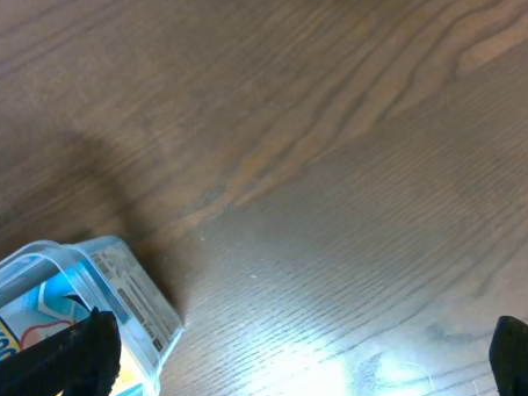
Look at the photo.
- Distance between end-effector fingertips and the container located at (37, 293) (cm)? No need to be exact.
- 31 cm
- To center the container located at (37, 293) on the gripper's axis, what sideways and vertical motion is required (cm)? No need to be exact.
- left: 22 cm, down: 12 cm
